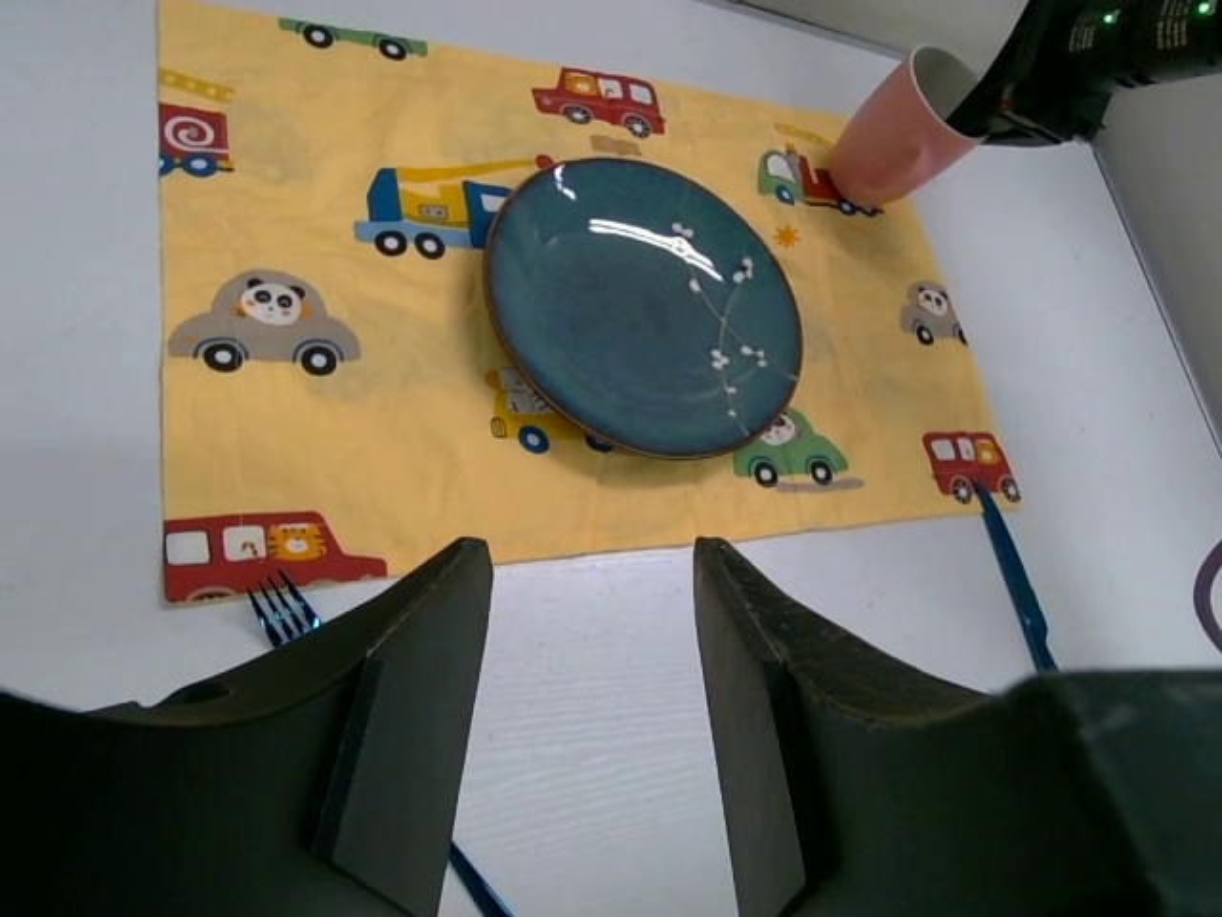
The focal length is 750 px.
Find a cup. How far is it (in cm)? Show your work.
Pixel: (898, 142)
Edges: (871, 97), (943, 169)
Size in pixels = √((943 - 871)² + (169 - 97)²) = 102 px
Actual size ≈ 7.4 cm
Depth = focal length · actual size / size in pixels = 750 · 7.4 / 102 = 54.4 cm
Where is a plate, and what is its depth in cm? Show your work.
Pixel: (642, 306)
Edges: (521, 187), (765, 431)
Size in pixels = √((765 - 521)² + (431 - 187)²) = 345 px
Actual size ≈ 21.1 cm
Depth = focal length · actual size / size in pixels = 750 · 21.1 / 345 = 45.9 cm
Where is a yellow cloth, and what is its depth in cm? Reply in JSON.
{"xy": [384, 447], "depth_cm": 39.2}
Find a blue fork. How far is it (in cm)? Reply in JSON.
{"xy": [287, 619], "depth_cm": 34.6}
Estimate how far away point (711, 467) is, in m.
0.46
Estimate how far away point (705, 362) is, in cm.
48.2
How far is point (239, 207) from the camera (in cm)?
41.0
